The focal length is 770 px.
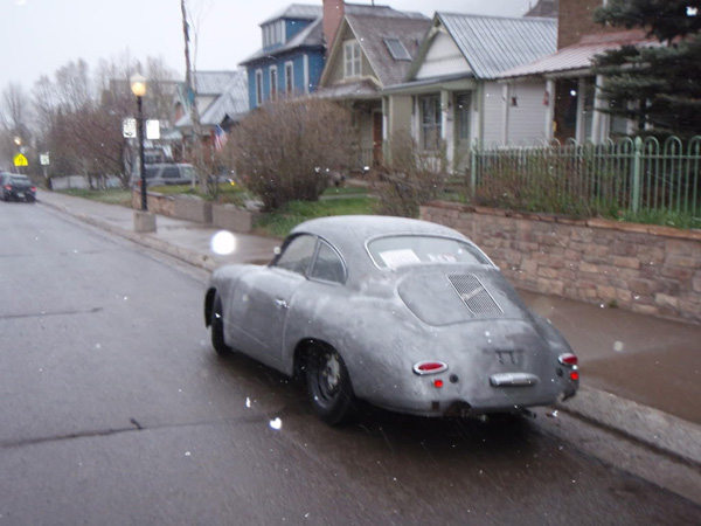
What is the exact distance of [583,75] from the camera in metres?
19.3

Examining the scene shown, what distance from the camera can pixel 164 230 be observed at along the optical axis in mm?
20359

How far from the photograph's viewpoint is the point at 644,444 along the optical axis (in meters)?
5.49

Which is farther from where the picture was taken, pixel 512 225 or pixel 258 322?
pixel 512 225

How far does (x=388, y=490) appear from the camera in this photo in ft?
15.2

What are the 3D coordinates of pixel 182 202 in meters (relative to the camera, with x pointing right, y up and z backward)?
(-5.23, 1.88, -24.00)

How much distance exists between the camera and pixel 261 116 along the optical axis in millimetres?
18719

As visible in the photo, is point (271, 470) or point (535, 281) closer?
point (271, 470)

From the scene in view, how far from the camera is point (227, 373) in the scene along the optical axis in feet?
23.4

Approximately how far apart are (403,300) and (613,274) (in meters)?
4.60

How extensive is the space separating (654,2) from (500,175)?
313cm

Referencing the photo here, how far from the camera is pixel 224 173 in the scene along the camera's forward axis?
23344 mm

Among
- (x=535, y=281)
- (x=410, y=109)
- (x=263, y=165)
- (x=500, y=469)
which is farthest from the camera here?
(x=410, y=109)

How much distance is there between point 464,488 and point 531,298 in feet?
18.2

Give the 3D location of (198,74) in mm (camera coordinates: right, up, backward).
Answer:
(-11868, 14688, -59875)

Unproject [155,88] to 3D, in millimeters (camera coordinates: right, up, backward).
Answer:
(-18193, 16336, -71938)

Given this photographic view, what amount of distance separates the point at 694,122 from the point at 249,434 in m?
7.86

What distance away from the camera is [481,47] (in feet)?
82.0

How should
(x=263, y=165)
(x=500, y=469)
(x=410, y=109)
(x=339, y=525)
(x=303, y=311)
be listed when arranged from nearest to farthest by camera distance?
(x=339, y=525) < (x=500, y=469) < (x=303, y=311) < (x=263, y=165) < (x=410, y=109)

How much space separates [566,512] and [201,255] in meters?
11.4

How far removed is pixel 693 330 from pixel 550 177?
10.7ft

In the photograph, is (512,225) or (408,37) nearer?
(512,225)

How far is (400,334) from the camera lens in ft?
17.0
